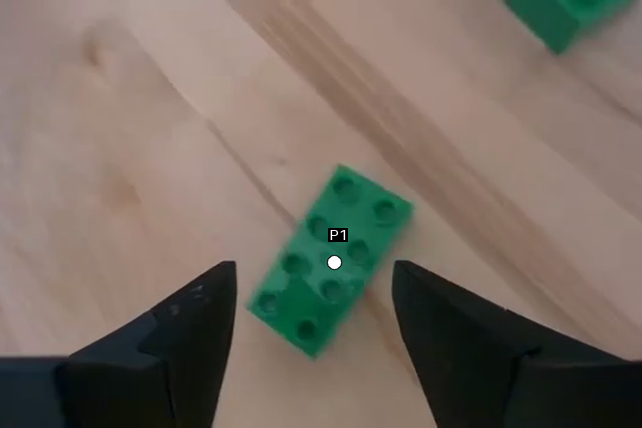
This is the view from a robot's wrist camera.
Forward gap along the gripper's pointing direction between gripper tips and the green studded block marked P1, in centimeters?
Approximately 2.2 centimetres

